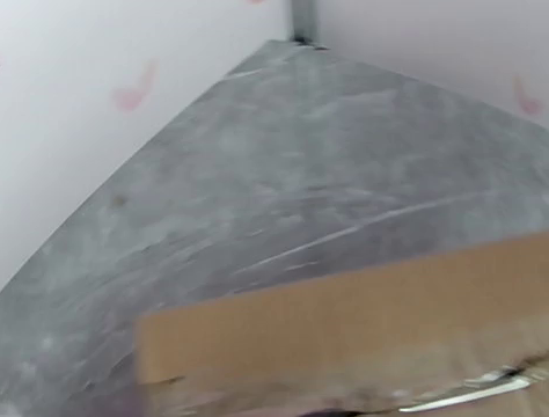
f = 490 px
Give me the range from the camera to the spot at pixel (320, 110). 567 millimeters.
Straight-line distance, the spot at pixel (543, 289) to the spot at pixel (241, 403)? 146 millimeters.
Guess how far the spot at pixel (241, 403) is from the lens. 185 millimeters.
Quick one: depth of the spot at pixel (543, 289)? 200 millimeters.
